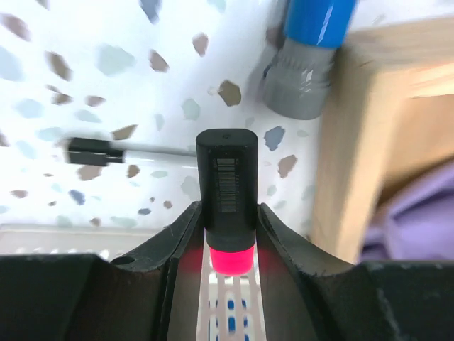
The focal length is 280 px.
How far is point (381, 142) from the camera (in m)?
0.123
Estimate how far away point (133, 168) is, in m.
0.192
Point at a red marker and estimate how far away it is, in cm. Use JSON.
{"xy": [228, 152], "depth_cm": 11.1}
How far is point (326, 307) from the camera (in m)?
0.045
